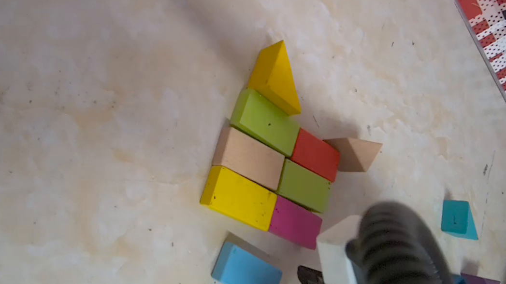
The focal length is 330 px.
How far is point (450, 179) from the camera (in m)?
0.460
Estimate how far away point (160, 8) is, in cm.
23.6
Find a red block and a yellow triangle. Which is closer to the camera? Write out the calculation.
Red block: at (315, 154), depth: about 29.5 cm
Yellow triangle: at (270, 80), depth: about 25.2 cm
Depths: 25.2 < 29.5
Closer: yellow triangle
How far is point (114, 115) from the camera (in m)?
0.217
